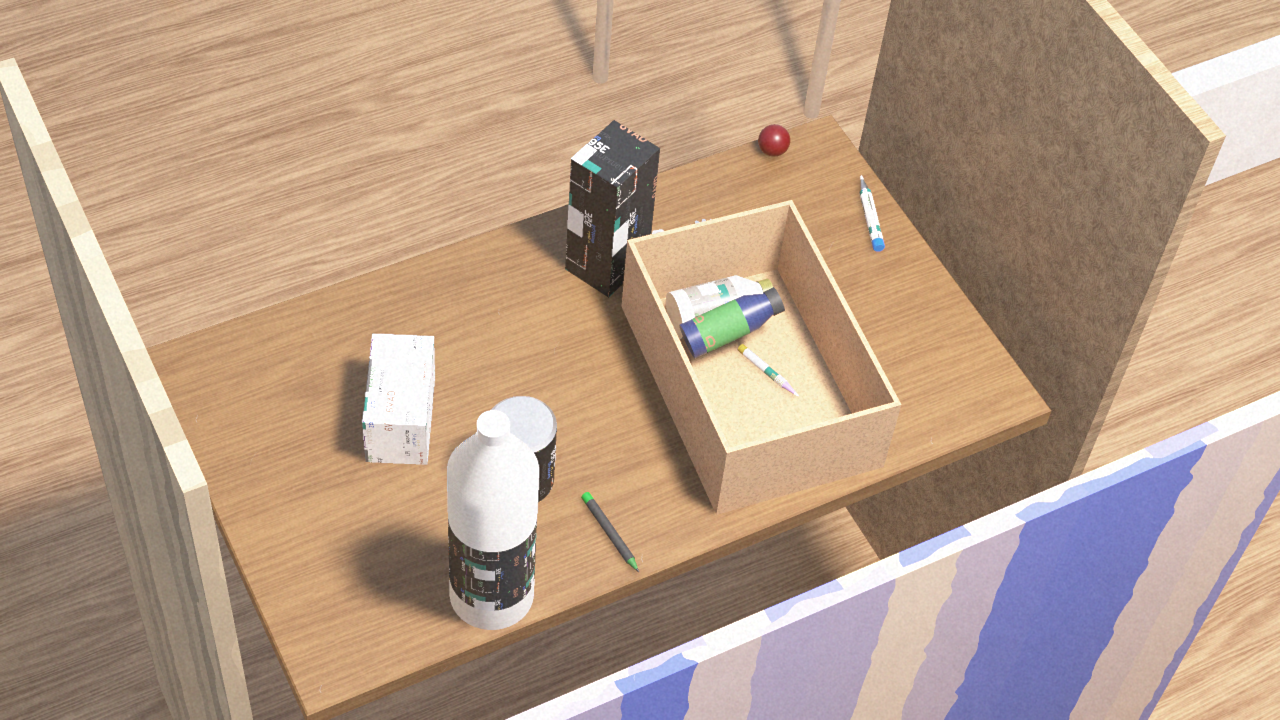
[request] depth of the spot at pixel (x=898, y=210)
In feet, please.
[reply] 8
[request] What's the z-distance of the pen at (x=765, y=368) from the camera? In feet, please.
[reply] 8
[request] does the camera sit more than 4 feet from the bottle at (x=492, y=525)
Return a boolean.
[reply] True
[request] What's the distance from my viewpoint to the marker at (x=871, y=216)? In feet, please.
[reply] 8
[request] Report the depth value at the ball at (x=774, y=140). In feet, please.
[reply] 8
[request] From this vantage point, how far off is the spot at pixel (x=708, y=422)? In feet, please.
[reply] 7
